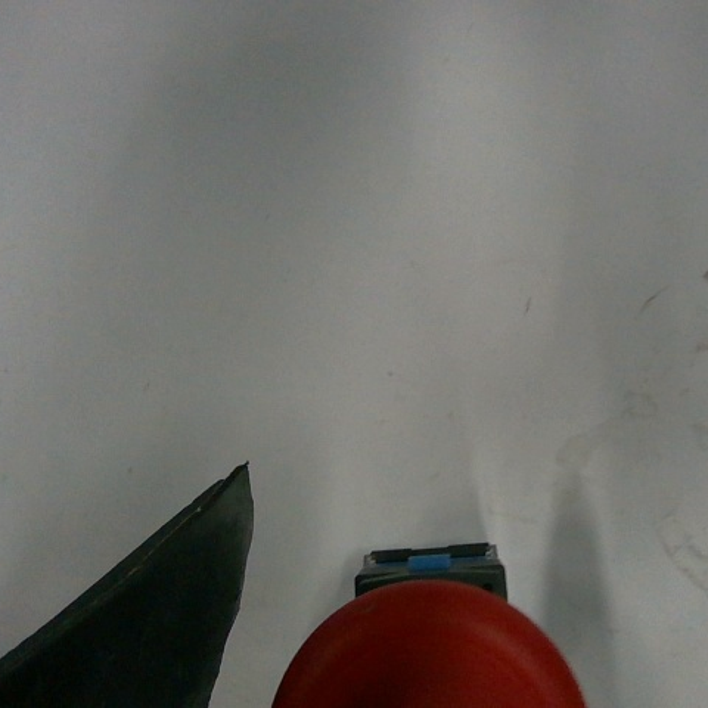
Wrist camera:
The lateral shift required before the jaws line up with the red cap at pixel x=416, y=642 is 12 millimeters to the left.
In camera coordinates, the red cap at pixel x=416, y=642 has a depth of 77 millimeters.
